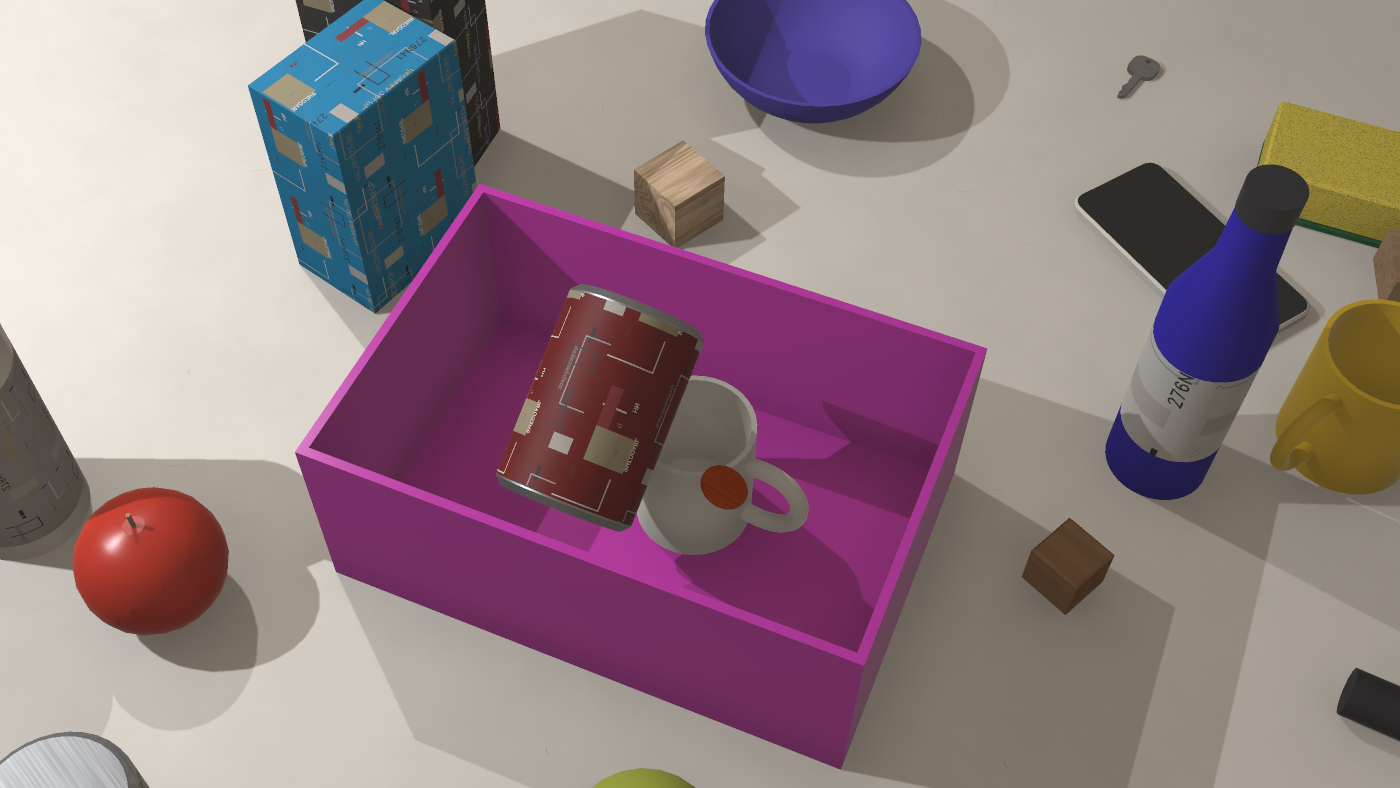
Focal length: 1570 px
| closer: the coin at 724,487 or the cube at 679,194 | the coin |
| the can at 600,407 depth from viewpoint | 30 inches |
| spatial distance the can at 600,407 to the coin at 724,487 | 3 inches |
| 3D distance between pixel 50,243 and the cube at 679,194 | 16 inches |
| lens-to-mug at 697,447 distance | 36 inches |
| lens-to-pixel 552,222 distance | 35 inches |
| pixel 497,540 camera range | 30 inches |
